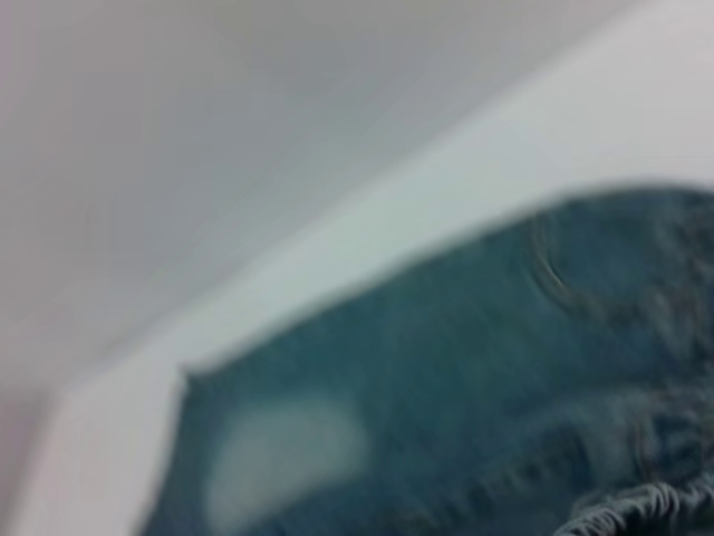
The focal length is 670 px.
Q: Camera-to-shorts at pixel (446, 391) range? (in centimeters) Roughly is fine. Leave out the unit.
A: 35
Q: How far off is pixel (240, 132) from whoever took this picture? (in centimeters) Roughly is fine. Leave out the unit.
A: 45
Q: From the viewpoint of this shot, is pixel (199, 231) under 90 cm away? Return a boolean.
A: true
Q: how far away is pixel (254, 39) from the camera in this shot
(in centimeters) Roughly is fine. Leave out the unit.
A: 39
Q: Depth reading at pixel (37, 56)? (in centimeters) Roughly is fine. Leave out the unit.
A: 40
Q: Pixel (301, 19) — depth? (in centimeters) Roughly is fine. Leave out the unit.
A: 38
